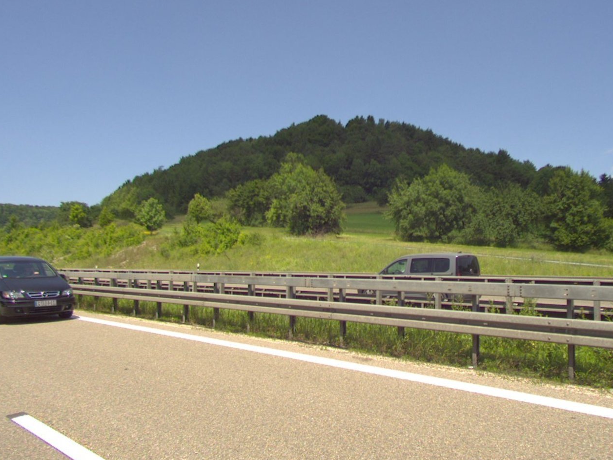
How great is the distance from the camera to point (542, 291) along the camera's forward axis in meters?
6.15

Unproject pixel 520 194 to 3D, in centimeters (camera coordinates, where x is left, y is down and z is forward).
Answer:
(-2732, -447, 6071)

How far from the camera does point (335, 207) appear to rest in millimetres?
73436

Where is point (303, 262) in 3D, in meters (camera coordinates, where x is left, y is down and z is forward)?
(0.17, 2.71, 41.57)

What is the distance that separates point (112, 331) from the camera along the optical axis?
10.5 m

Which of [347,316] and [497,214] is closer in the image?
[347,316]

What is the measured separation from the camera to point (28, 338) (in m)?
9.85

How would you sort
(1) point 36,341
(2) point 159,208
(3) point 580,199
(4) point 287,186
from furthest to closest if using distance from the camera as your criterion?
1. (2) point 159,208
2. (4) point 287,186
3. (3) point 580,199
4. (1) point 36,341

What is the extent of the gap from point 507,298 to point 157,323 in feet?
29.1

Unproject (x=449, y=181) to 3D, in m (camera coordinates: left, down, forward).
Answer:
(-18.81, -6.24, 63.28)

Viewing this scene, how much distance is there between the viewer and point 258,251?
4993 centimetres

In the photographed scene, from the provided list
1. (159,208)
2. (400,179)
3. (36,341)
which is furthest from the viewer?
(159,208)

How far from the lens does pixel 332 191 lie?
70.8 meters

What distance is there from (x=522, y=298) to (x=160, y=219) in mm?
75000

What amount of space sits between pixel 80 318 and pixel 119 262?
5702 cm

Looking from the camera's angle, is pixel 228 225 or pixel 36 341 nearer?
pixel 36 341

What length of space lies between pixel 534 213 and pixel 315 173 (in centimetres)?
3073

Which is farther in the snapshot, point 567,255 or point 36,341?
point 567,255

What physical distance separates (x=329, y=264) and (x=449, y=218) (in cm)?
2820

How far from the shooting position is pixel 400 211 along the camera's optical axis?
221ft

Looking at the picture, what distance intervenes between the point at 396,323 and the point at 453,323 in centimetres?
102

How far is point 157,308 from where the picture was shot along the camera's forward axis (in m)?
13.6

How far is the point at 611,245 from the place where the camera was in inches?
2169
